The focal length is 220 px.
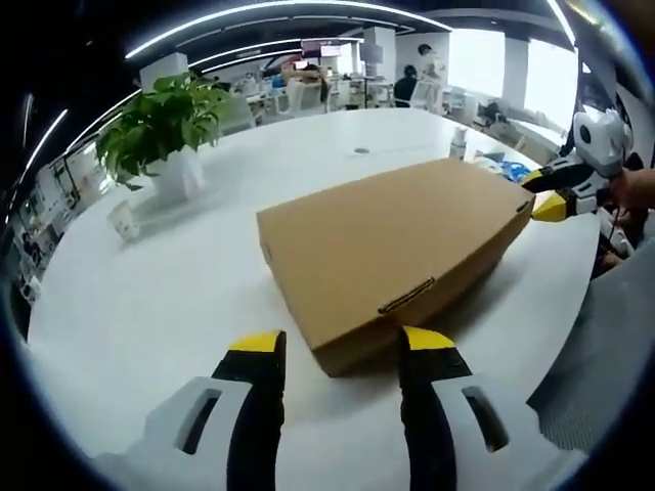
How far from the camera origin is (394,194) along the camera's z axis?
196 mm

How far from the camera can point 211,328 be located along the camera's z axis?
0.677ft

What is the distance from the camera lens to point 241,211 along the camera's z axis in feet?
1.225

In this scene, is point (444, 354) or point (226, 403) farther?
point (444, 354)

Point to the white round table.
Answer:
(154, 307)

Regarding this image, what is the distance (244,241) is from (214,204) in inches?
6.51

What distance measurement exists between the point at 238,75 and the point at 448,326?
6.911 m

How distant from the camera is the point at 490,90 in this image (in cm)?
296.8

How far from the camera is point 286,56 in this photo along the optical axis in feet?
14.561

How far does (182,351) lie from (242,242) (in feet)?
0.607

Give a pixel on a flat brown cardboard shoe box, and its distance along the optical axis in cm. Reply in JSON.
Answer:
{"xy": [394, 246], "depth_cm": 14.6}

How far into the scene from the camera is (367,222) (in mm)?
168

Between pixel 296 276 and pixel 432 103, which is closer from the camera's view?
pixel 296 276

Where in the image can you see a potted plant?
(164, 127)

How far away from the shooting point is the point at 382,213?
0.575 ft

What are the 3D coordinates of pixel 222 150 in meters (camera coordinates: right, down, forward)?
(-0.424, -0.318, 0.680)

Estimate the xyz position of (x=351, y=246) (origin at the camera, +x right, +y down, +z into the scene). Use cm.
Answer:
(1.0, 0.7, 15.0)

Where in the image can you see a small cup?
(123, 220)

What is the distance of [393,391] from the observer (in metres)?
0.156

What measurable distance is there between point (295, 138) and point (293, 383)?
69.2cm
